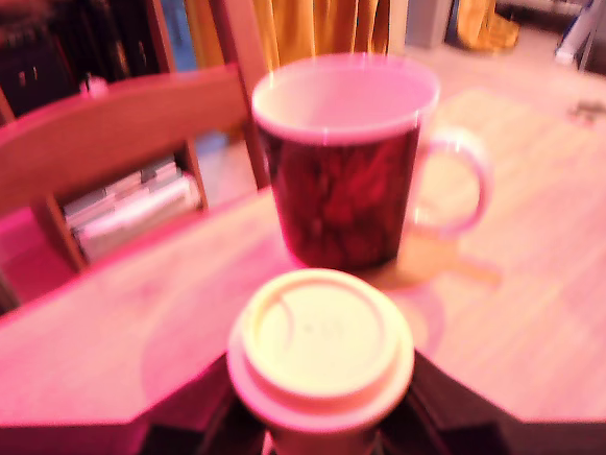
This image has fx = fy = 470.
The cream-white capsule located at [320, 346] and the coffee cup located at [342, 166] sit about 10.8 cm from each other.
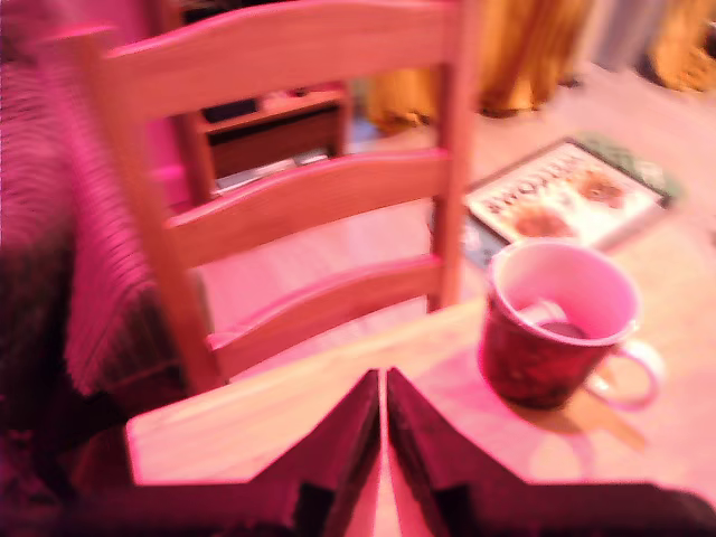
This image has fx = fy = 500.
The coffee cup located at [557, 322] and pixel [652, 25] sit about 243.8 cm from each other.
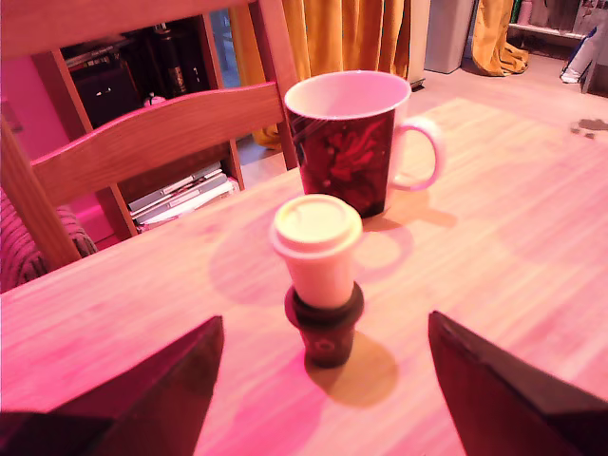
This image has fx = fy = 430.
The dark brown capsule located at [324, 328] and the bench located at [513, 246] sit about 15.1 cm from each other.
